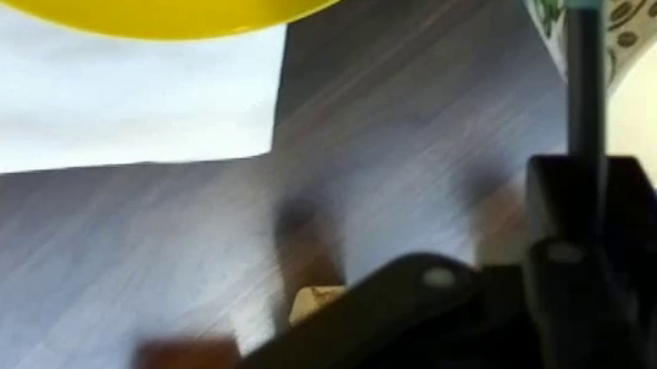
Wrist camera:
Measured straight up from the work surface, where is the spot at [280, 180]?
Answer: 0.0 cm
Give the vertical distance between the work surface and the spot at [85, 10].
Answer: 6.5 cm
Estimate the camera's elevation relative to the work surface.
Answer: 29.5 cm
